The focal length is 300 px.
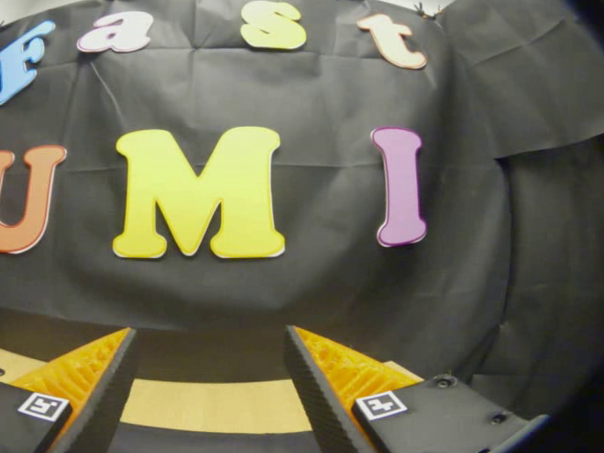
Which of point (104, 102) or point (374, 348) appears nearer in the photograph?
point (104, 102)

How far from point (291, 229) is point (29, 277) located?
25.45 inches

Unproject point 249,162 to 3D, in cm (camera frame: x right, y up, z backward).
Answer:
(-11.5, 16.3, -63.4)

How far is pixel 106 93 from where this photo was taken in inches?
21.26

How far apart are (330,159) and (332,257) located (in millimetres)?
261

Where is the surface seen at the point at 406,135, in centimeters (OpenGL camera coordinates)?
(30.7, 27.1, -74.4)

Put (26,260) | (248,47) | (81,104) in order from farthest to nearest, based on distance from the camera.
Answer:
1. (248,47)
2. (81,104)
3. (26,260)

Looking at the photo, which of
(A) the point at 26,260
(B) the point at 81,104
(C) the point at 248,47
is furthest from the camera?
(C) the point at 248,47

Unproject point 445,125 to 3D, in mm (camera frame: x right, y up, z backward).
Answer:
(483, 340, -806)

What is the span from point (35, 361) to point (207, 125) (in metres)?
0.864

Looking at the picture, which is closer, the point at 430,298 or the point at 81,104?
the point at 81,104

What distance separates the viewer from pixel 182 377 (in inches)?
22.85

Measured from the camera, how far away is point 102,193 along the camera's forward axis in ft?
1.747

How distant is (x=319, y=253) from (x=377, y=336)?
338 millimetres

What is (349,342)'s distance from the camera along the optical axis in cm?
71.4

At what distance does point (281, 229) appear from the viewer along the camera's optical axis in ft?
2.104

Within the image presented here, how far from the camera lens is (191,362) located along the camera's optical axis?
0.582 m

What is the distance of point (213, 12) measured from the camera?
2.192 feet

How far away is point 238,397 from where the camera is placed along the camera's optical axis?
21.78 inches

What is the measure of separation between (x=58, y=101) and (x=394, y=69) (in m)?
1.024

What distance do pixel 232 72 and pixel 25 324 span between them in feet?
3.105

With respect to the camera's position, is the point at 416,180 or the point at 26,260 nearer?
the point at 26,260

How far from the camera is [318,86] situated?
739mm
